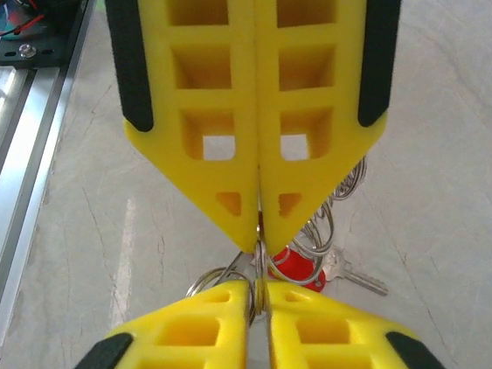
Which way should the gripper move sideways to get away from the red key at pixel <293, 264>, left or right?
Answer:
Left.
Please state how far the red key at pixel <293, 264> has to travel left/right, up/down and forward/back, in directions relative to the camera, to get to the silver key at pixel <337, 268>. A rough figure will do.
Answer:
0.03 m to the right, 0.01 m down and 0.02 m forward.
